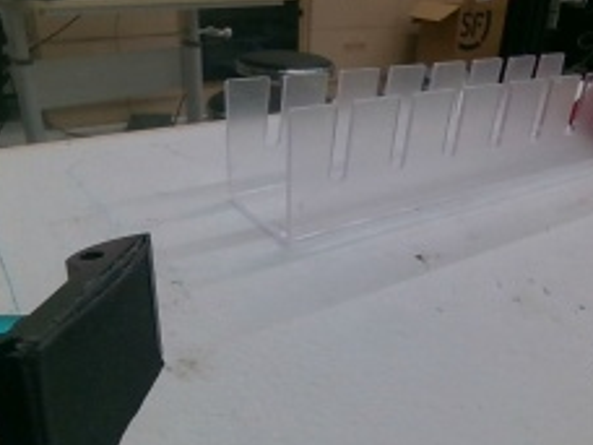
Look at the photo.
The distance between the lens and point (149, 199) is 12.9 in.
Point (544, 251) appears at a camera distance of 11.1 in.
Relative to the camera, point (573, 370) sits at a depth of 7.9 in.
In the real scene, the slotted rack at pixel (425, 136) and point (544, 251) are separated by 3.4 in, point to point.
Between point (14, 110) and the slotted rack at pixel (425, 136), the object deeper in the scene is point (14, 110).
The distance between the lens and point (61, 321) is 2.8 in.
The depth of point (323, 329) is 8.7 in.
